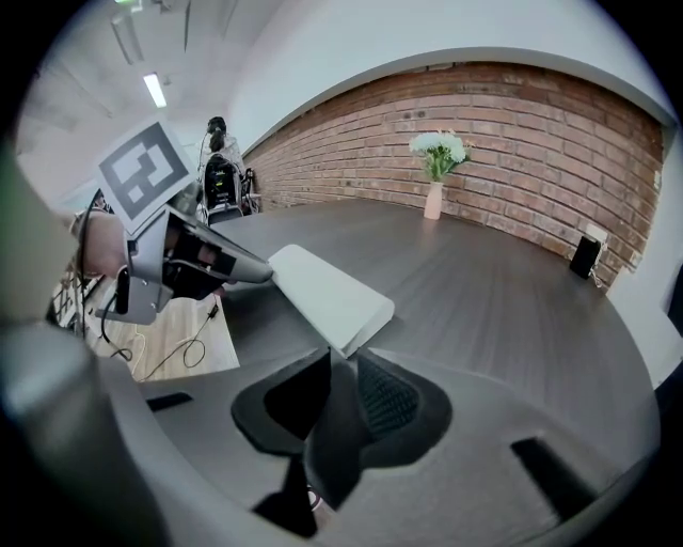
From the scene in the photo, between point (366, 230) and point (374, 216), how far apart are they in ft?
0.53

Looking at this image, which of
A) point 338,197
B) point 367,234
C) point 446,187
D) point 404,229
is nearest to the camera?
point 367,234

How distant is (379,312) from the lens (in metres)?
0.12

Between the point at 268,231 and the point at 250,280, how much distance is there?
27.2 centimetres

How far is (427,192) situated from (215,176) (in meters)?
1.52

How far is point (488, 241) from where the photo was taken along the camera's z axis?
0.35 metres

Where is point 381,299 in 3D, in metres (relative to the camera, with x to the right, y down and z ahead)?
(0.032, 0.026, 0.128)

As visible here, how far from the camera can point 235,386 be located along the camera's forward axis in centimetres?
5.1

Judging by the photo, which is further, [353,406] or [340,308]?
[340,308]

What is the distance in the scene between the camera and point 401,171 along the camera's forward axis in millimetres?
693

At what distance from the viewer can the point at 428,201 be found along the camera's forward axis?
0.51 metres

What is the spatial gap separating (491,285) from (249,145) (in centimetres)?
287.1

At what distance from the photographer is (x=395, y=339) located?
13.1cm

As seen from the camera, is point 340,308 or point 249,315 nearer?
point 340,308

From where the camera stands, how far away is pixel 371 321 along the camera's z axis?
0.12 metres

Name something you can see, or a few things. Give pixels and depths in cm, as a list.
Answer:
- case (329, 295): 13.9 cm

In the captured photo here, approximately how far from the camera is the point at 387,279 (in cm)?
20.9

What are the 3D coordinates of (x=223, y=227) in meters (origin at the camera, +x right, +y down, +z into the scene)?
(-0.403, -0.137, 0.464)
